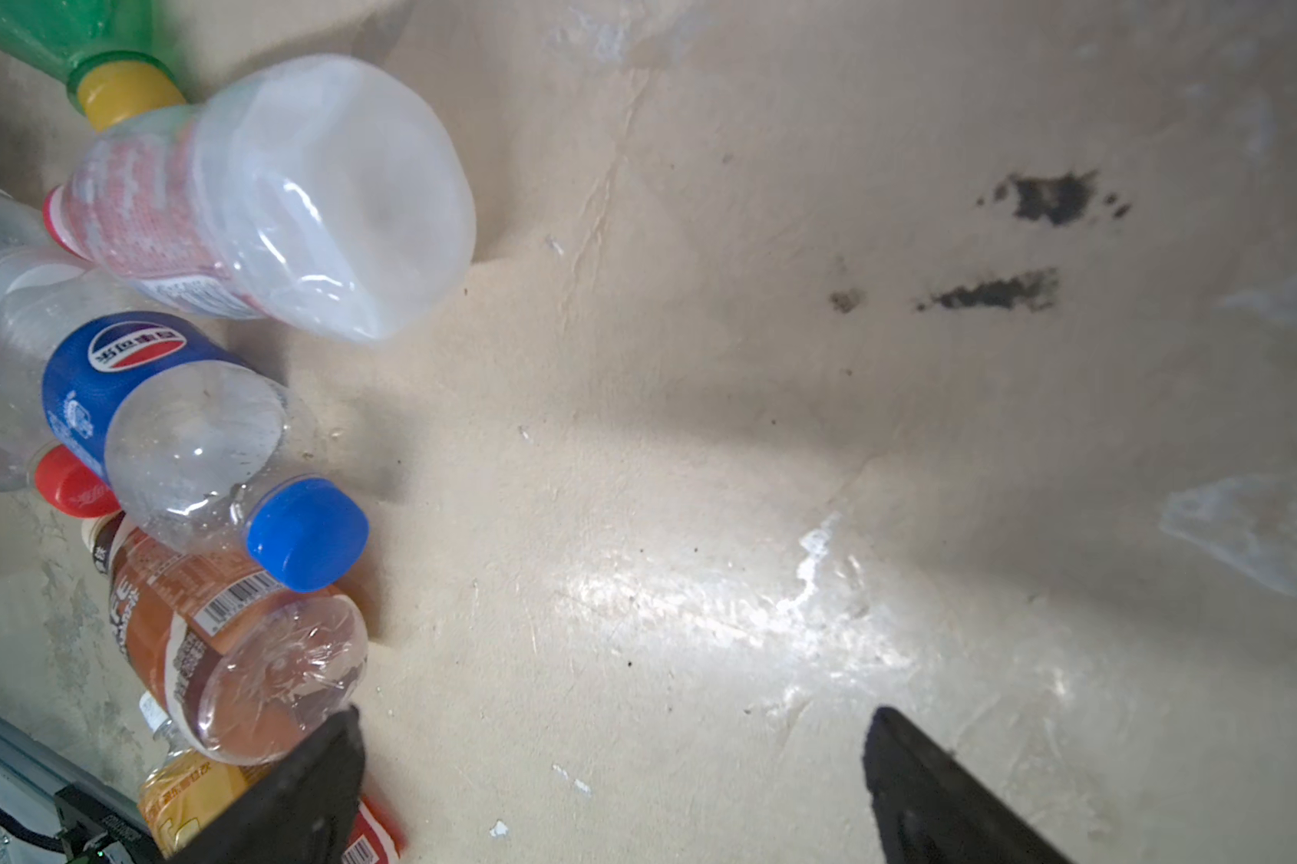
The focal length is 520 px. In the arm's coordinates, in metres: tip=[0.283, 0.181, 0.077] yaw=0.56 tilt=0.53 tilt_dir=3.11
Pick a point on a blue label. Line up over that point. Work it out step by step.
Blue label: pixel (117, 350)
Going straight down, the gripper lands at: (701, 606)
Error right in the image ≈ -0.185 m
Error up in the image ≈ 0.068 m
Image right, in the arm's axes = (cos(yaw), sin(yaw)) = (cos(0.56), sin(0.56)) = (0.847, 0.531)
Image up, in the arm's axes = (-sin(yaw), cos(yaw)) = (-0.531, 0.847)
Move = error right * image right + error up * image up = -0.185 * (0.847, 0.531) + 0.068 * (-0.531, 0.847) = (-0.193, -0.041) m
New position = tip + move = (0.283, 0.181) + (-0.193, -0.041) = (0.090, 0.140) m
Distance to move = sqrt((-0.193)^2 + (-0.041)^2) = 0.197 m
Lined up before the move (within 0.02 m)? 0.197 >= 0.02, so no
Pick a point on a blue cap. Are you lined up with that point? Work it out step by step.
Blue cap: pixel (311, 529)
Going straight down, the gripper lands at: (701, 606)
Error right in the image ≈ -0.110 m
Error up in the image ≈ 0.018 m
Image right, in the arm's axes = (cos(yaw), sin(yaw)) = (cos(0.56), sin(0.56)) = (0.847, 0.531)
Image up, in the arm's axes = (-sin(yaw), cos(yaw)) = (-0.531, 0.847)
Move = error right * image right + error up * image up = -0.110 * (0.847, 0.531) + 0.018 * (-0.531, 0.847) = (-0.103, -0.043) m
New position = tip + move = (0.283, 0.181) + (-0.103, -0.043) = (0.180, 0.138) m
Distance to move = sqrt((-0.103)^2 + (-0.043)^2) = 0.112 m
Lined up (within 0.02 m)? 0.112 >= 0.02, so no
